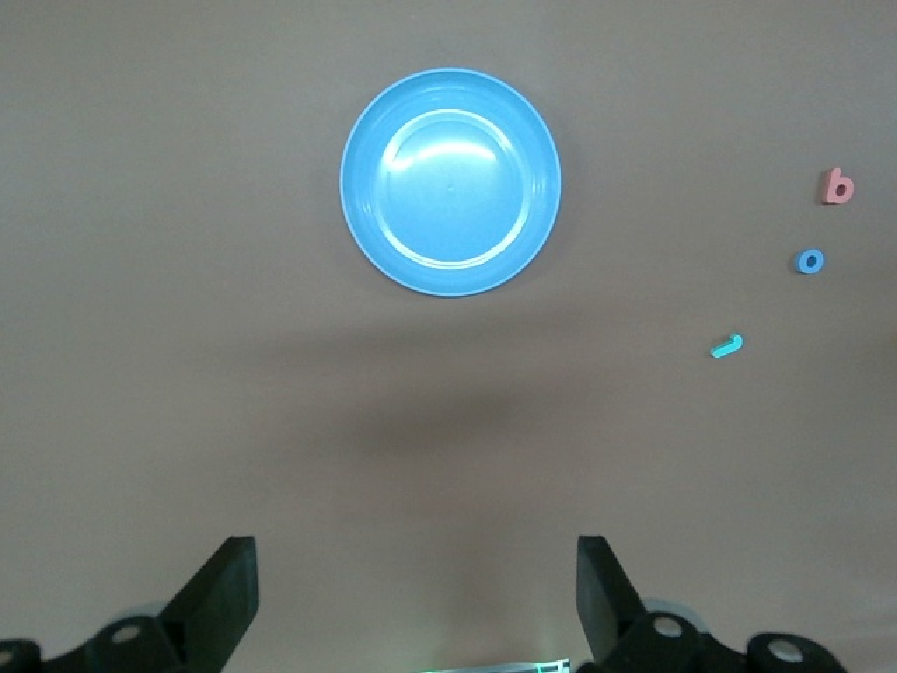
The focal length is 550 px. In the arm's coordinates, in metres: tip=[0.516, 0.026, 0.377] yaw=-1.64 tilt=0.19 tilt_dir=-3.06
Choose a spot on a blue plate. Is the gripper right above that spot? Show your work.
Blue plate: pixel (450, 174)
Spot straight below the gripper: (429, 302)
Gap right in the picture ≈ 0.023 m
Gap up in the picture ≈ 0.119 m
Picture right, in the arm's axes = (cos(yaw), sin(yaw)) = (cos(-1.64), sin(-1.64)) = (-0.069, -0.998)
Picture up, in the arm's axes = (-sin(yaw), cos(yaw)) = (0.998, -0.069)
Move = gap right × picture right + gap up × picture up = 0.023 × (-0.069, -0.998) + 0.119 × (0.998, -0.069) = (0.117, -0.031) m
New position = tip + move = (0.516, 0.026) + (0.117, -0.031) = (0.633, -0.005) m
Length of the move = √(0.117² + (-0.031)²) = 0.121 m
Lined up (within 0.02 m)? 0.121 ≥ 0.02, so no
